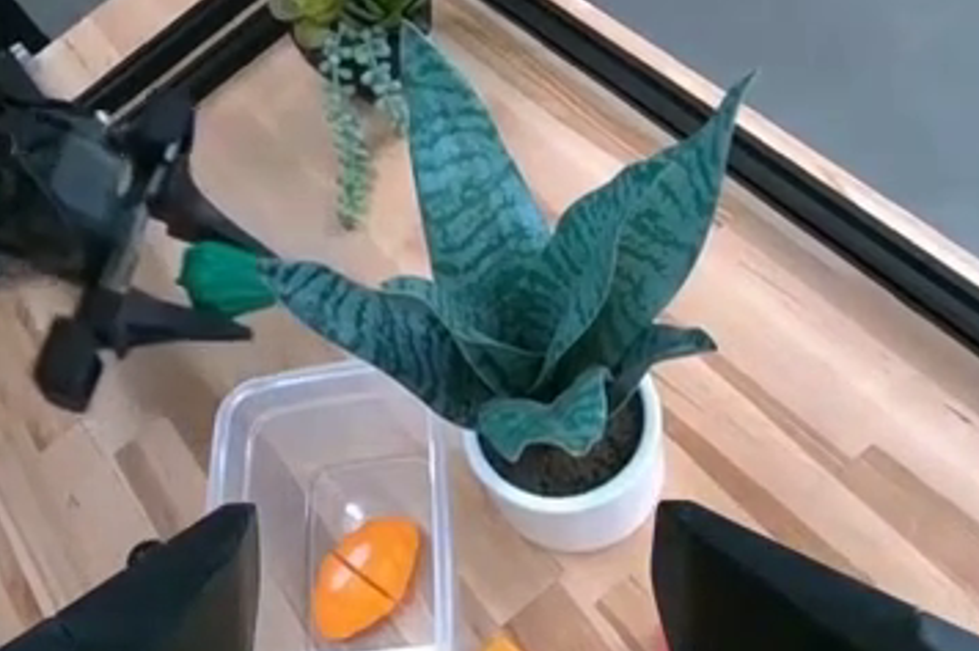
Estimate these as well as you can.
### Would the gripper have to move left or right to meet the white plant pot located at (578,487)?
right

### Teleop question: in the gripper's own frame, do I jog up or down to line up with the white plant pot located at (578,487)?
down

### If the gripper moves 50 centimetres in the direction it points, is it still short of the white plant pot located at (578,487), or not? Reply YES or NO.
NO

